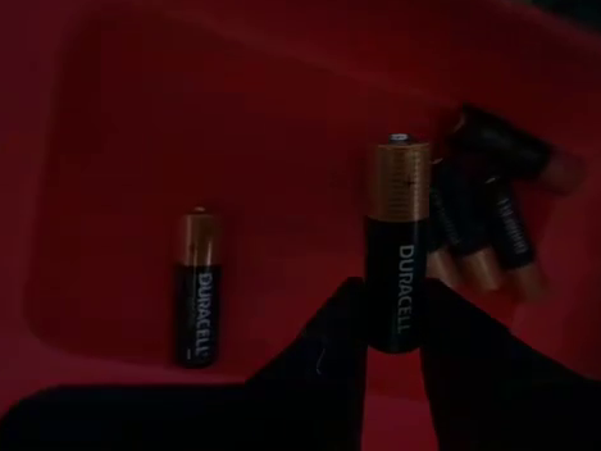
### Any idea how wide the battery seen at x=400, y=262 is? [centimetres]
1.4 centimetres

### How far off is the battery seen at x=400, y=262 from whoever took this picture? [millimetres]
93 millimetres

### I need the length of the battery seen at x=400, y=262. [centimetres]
4.9 centimetres

